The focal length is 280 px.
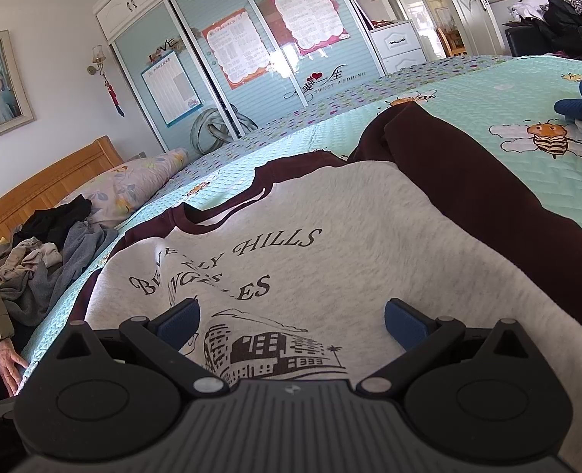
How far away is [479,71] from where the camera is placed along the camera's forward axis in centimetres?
52.5

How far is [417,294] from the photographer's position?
0.458ft

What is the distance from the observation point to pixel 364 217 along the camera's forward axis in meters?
0.194

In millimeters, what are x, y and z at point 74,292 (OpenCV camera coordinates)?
(-529, 139, 529)

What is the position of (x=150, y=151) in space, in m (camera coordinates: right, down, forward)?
(-1.274, -0.765, 2.242)

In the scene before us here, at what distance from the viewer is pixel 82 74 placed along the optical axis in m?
1.537

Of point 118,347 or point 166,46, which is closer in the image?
point 118,347

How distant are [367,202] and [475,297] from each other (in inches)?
4.17

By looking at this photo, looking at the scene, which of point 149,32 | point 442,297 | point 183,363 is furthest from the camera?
point 149,32

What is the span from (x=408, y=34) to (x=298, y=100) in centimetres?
110.8

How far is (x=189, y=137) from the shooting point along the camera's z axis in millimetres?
2376

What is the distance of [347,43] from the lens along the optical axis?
1832 mm

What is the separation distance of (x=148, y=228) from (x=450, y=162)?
0.427 meters

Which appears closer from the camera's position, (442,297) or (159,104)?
(442,297)

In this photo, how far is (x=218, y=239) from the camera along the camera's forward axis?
1.056 ft

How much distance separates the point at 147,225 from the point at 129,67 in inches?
100.99

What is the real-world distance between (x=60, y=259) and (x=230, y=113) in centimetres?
196.6

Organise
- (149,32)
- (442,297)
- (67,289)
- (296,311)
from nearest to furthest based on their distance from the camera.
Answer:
(442,297) < (296,311) < (67,289) < (149,32)

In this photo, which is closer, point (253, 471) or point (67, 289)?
point (253, 471)

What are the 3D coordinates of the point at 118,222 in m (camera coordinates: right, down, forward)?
(-0.741, -0.057, 1.049)

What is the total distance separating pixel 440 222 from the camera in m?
0.141

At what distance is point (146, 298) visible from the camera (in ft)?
0.737

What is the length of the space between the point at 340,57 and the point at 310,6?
51.2 centimetres
